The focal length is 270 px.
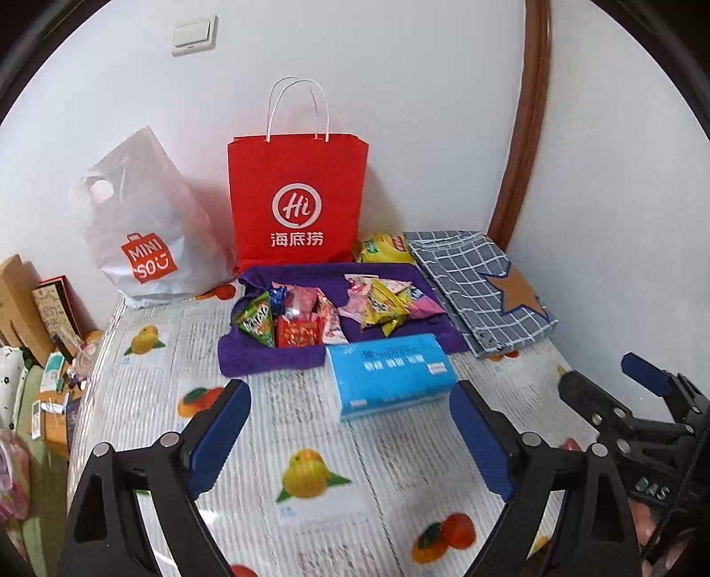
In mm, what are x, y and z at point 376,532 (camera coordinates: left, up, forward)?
(-27, -237, 216)

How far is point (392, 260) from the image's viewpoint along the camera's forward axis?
56.5 centimetres

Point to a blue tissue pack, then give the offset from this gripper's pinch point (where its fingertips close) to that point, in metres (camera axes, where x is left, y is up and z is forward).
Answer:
(391, 377), offset (-0.048, -0.047, 0.183)

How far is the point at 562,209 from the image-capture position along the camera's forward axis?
49.3cm

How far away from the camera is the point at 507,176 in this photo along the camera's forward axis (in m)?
0.61

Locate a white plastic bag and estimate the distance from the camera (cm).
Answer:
[142, 239], 33.7 cm

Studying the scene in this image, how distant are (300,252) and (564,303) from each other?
0.64 metres

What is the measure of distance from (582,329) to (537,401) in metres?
0.30

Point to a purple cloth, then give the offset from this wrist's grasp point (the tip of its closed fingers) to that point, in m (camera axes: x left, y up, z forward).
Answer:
(266, 360), offset (0.109, -0.033, 0.211)

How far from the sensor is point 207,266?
0.44 metres

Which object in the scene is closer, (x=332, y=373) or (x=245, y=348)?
(x=332, y=373)

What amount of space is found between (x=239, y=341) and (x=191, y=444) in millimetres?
309

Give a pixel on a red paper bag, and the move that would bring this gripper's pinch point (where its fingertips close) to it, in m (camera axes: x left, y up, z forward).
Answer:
(297, 199), offset (0.088, 0.218, 0.299)

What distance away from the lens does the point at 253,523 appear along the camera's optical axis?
20.6 cm

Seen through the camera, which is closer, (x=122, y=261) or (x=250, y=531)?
(x=250, y=531)

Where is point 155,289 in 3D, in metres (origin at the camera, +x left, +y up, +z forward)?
(0.354, 0.035, 0.403)

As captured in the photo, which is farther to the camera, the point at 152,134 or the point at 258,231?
the point at 258,231

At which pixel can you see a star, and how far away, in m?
[517,290], 0.532 m

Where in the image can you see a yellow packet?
(384, 250)

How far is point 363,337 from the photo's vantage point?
1.418 ft

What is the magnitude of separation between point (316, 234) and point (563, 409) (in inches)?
21.54

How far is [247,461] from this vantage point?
26.5cm

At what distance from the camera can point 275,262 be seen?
0.50 metres
